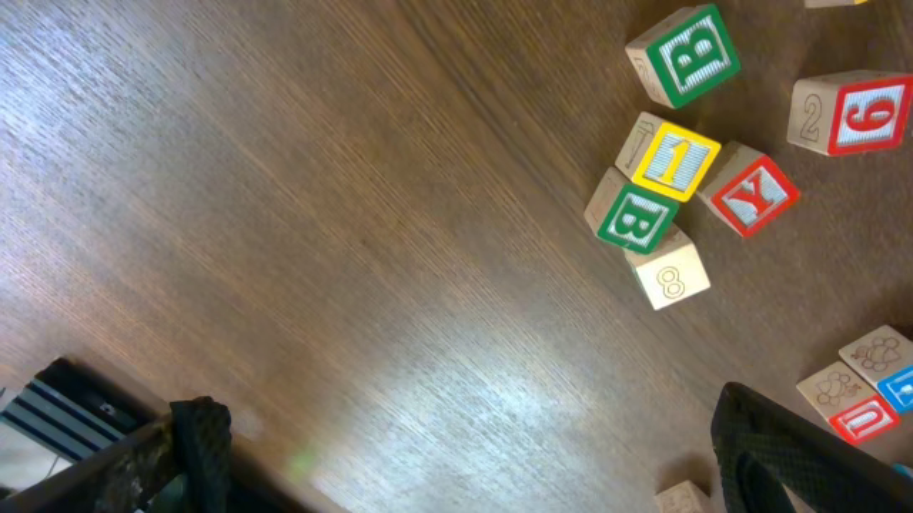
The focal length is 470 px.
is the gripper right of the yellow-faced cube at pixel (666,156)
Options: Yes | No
No
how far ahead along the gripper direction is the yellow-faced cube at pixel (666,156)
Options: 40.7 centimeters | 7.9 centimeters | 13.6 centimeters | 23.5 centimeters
13.6 centimeters
